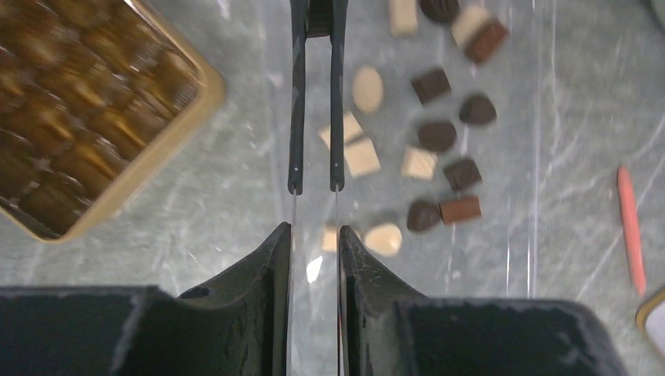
From the camera's point of view, is the surface at (333, 254) or the surface at (89, 214) farther away? Answer: surface at (333, 254)
Please determine how far apart the surface at (89, 214) and the surface at (311, 77) are. Give it in m. Digits only. Answer: 0.209
What is the true 3D distance from the surface at (123, 22) to the surface at (474, 231)? Give it in m. Digits only. Answer: 0.364
